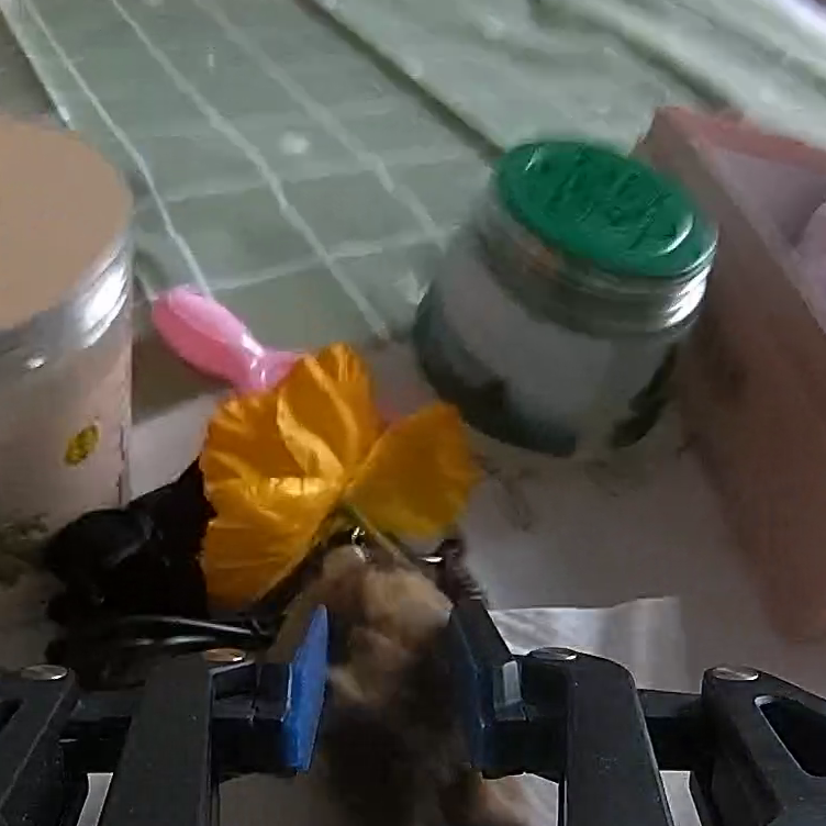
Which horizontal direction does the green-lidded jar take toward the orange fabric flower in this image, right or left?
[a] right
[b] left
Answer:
b
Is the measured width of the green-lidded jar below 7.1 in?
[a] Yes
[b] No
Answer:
a
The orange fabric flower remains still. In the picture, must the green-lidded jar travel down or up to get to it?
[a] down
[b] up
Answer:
a
